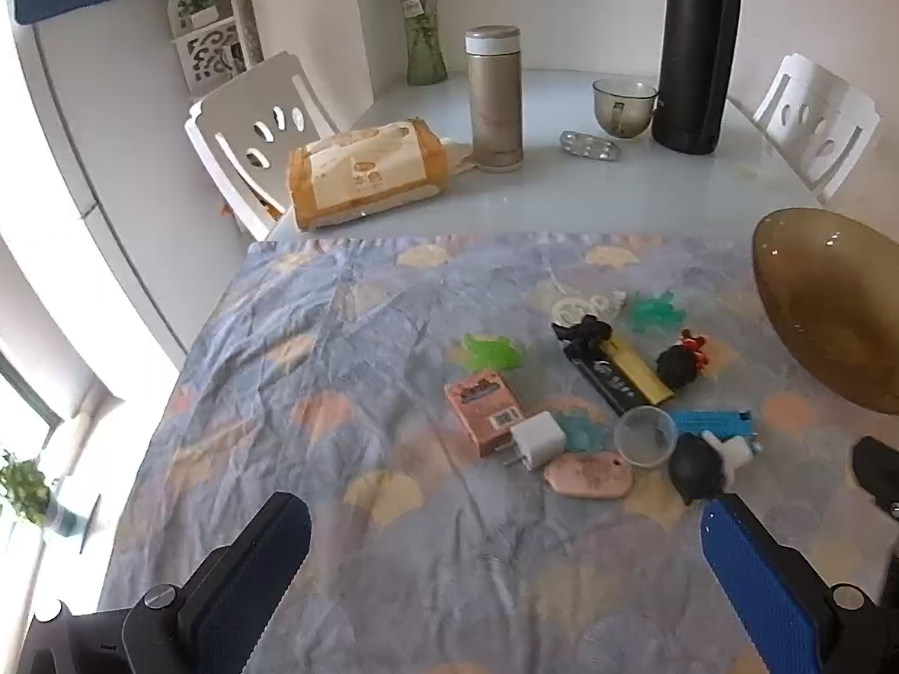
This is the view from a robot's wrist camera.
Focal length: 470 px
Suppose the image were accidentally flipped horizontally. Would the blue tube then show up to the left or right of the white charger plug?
Left.

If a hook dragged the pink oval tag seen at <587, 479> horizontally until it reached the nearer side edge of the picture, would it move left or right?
Right.

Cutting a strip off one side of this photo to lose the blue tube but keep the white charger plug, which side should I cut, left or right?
Right.

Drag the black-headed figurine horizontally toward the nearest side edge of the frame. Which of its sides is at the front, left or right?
Right.

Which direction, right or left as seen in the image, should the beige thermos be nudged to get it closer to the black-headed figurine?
Right.

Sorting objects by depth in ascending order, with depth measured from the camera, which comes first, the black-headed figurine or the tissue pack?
The black-headed figurine.

